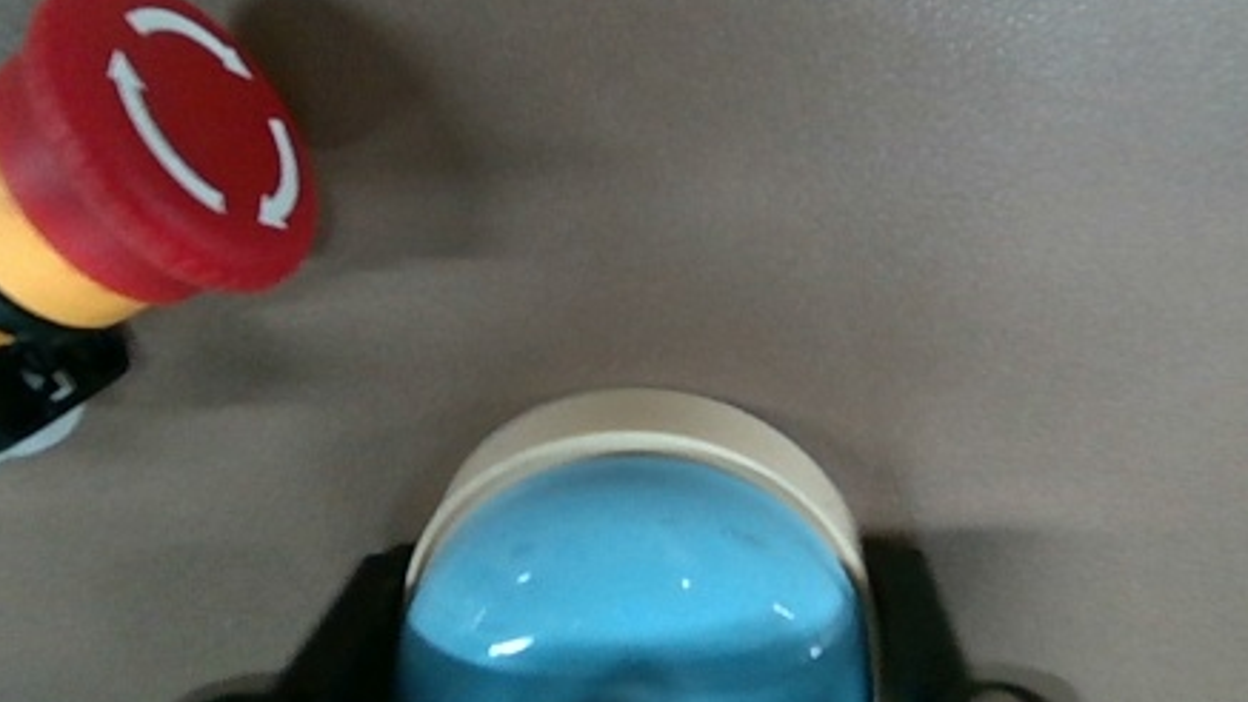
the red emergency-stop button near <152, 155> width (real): 1.4 inches
